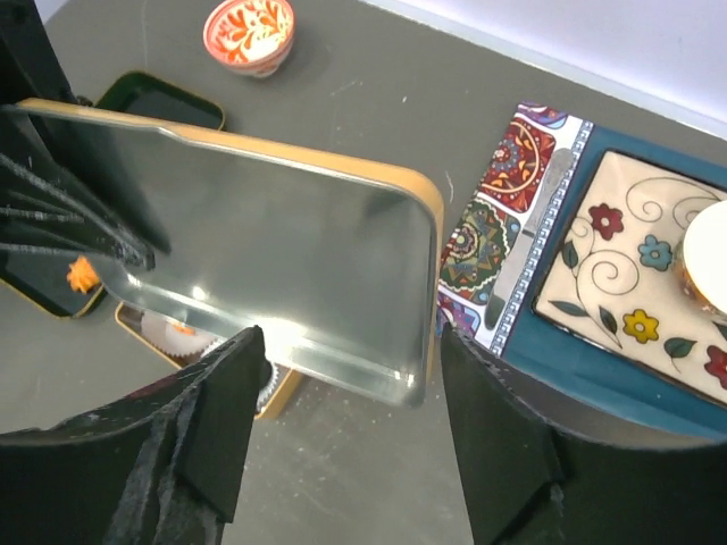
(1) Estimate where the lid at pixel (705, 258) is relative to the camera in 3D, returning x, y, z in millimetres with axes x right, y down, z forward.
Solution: (299, -16, 384)
